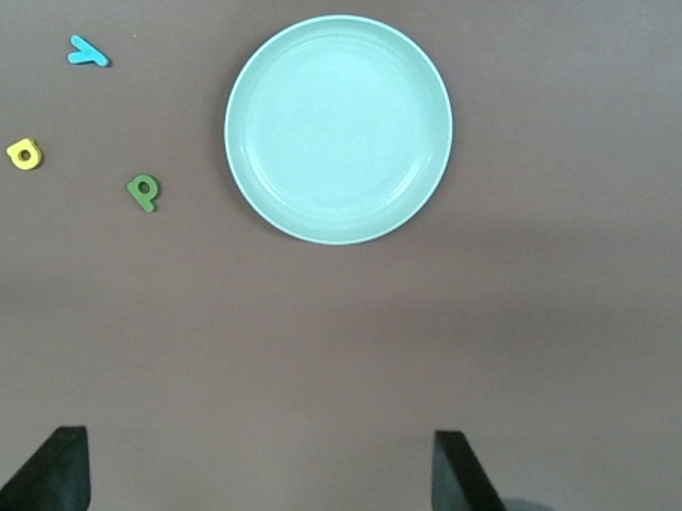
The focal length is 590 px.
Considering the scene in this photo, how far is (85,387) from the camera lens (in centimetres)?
58.2

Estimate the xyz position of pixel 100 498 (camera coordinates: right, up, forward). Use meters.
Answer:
(-0.259, -0.261, 0.621)

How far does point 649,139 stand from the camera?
559mm

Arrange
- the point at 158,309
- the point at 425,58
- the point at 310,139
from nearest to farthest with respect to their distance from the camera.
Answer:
the point at 425,58, the point at 310,139, the point at 158,309

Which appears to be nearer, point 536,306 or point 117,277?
point 117,277

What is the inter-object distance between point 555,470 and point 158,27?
1.989 ft

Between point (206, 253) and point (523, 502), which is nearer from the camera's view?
point (206, 253)

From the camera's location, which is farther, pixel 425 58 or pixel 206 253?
pixel 206 253

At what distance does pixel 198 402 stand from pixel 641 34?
0.547 metres

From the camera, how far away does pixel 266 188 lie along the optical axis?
20.85 inches

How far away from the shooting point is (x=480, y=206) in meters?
0.563

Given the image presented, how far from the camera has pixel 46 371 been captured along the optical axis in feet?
1.881

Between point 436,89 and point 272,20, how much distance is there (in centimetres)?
15.4

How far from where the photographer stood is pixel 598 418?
64.3cm

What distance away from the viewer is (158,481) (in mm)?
621

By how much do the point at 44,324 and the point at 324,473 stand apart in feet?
1.076

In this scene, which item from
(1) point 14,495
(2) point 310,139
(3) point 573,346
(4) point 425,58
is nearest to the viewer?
(1) point 14,495

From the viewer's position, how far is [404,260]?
0.572 m

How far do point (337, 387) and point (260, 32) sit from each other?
0.353 m

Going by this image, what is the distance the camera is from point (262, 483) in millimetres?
632

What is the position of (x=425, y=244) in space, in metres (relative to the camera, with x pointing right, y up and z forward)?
(0.080, 0.011, 0.568)

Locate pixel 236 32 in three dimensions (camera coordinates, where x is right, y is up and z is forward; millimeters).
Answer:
(-91, 195, 497)

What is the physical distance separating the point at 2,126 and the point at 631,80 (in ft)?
1.875
